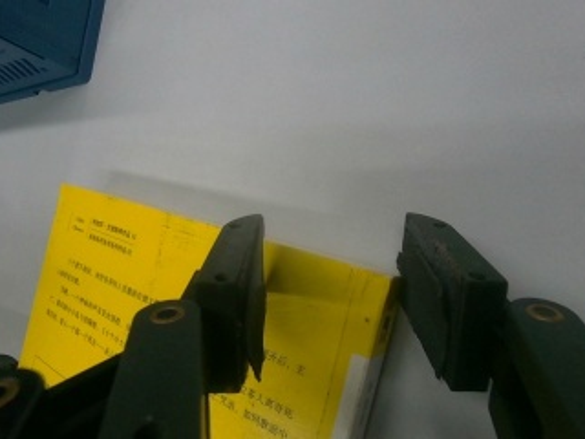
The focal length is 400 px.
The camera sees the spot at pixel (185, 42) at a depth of 17 centimetres.
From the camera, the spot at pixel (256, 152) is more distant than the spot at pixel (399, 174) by 3 centimetres.
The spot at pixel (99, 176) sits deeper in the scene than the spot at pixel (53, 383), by 4 centimetres.
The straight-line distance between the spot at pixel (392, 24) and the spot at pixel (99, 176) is 14 centimetres.
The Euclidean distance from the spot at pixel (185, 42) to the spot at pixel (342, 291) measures 13 centimetres.
